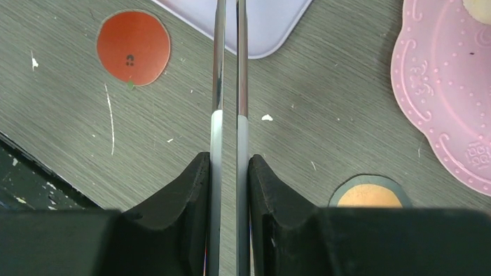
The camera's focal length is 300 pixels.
The orange coaster at (134, 38) is located 9.1 in from the end effector's fingertips.
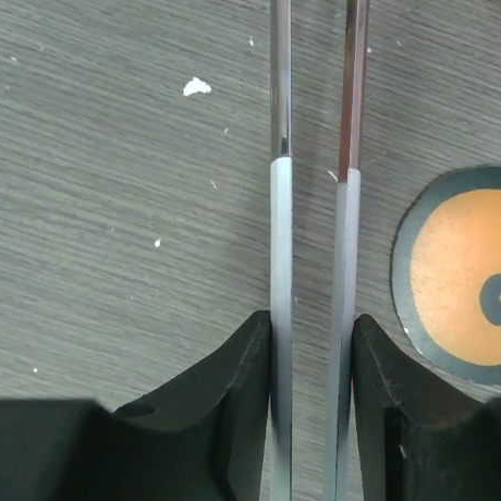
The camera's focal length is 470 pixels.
The orange coaster at (490, 253) is located 3.5 in from the end effector's fingertips.
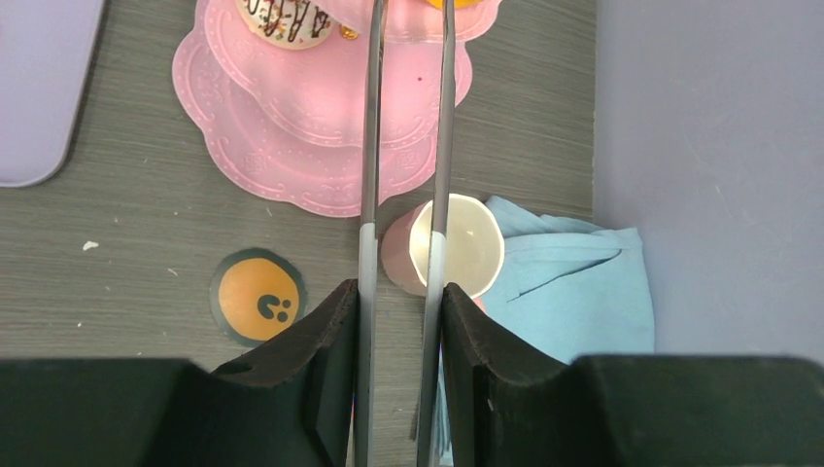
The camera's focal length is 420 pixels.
The blue towel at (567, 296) is located 13.6 in from the end effector's fingertips.
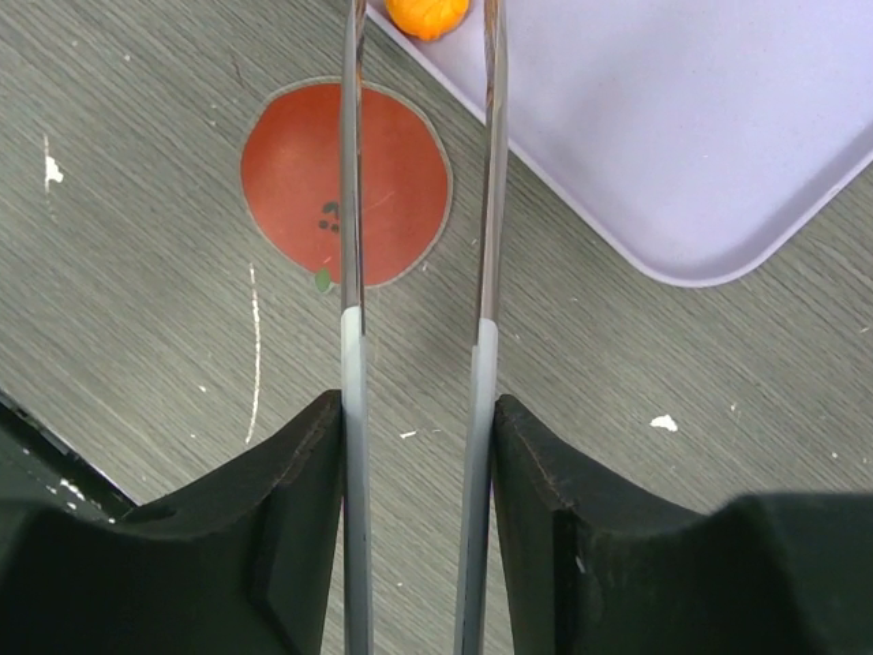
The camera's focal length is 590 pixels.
The orange coaster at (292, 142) is located 5.5 in from the end effector's fingertips.
